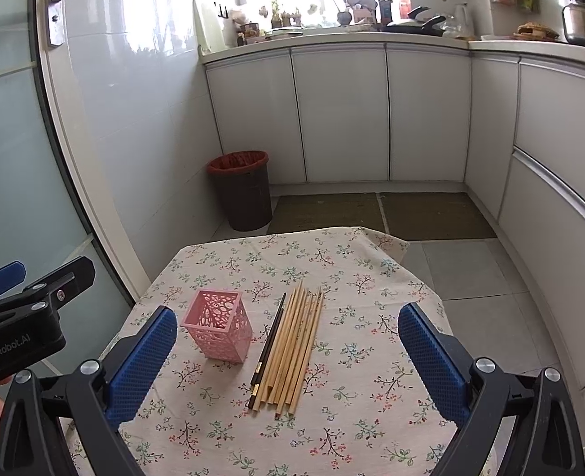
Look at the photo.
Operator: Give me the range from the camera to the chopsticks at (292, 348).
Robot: About 41.9 cm
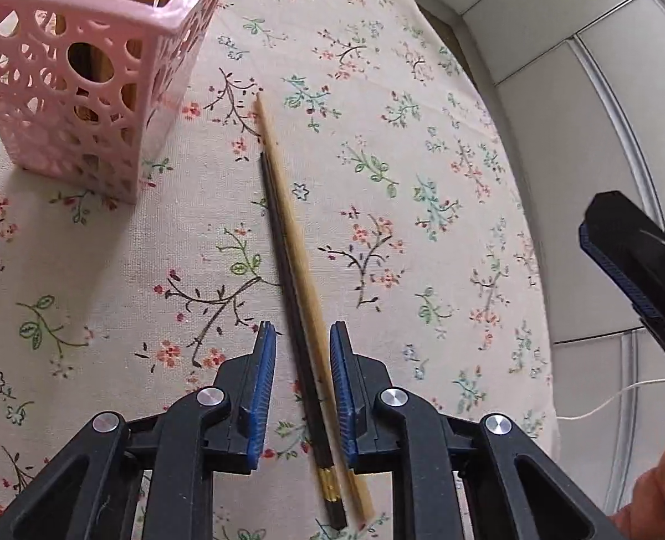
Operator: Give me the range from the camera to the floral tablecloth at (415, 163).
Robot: About 22.9 cm
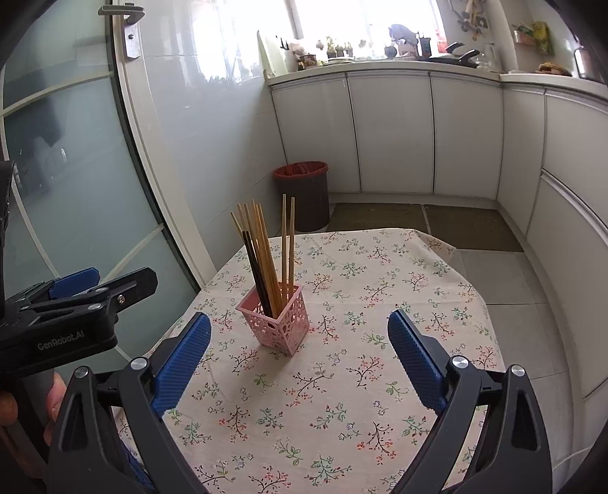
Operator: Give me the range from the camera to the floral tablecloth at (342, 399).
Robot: About 27.9 cm
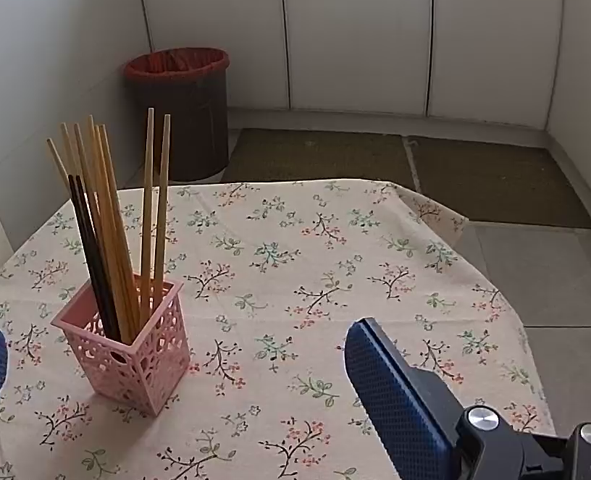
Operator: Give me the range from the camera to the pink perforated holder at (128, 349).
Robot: About 28.3 cm
